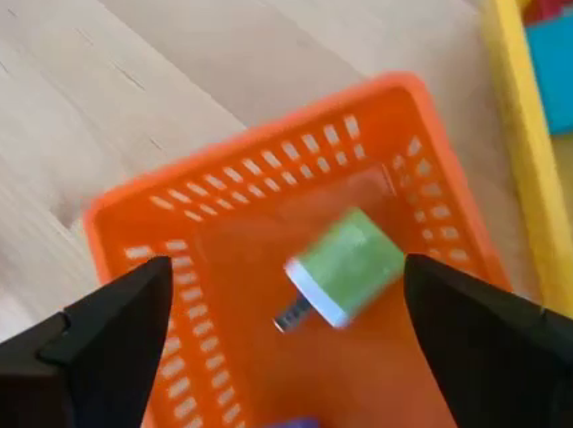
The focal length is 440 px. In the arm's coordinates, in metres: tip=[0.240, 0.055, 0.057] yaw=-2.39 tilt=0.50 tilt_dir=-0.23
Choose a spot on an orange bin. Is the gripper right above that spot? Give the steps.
Orange bin: at (237, 206)
Going straight down, the gripper lands at: (318, 262)
Offset right in the image ≈ -0.038 m
Offset up in the image ≈ 0.021 m
Image right, in the arm's axes = (cos(yaw), sin(yaw)) = (cos(-2.39), sin(-2.39)) = (-0.731, -0.683)
Image up, in the arm's axes = (-sin(yaw), cos(yaw)) = (0.683, -0.731)
Move = offset right × image right + offset up × image up = -0.038 × (-0.731, -0.683) + 0.021 × (0.683, -0.731) = (0.042, 0.011) m
New position = tip + move = (0.240, 0.055) + (0.042, 0.011) = (0.282, 0.066) m
Length of the move = √(0.042² + 0.011²) = 0.043 m
Lined up (within 0.02 m)? 0.043 ≥ 0.02, so no
